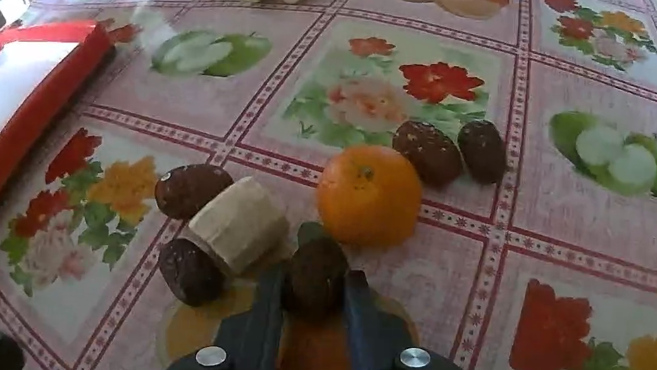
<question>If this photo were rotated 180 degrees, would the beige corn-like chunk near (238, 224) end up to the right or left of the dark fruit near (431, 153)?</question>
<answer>Right.</answer>
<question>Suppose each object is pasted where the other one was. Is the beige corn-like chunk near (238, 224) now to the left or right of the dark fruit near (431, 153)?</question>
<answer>Right.</answer>
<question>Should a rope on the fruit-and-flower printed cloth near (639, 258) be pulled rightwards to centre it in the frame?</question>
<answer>No.</answer>
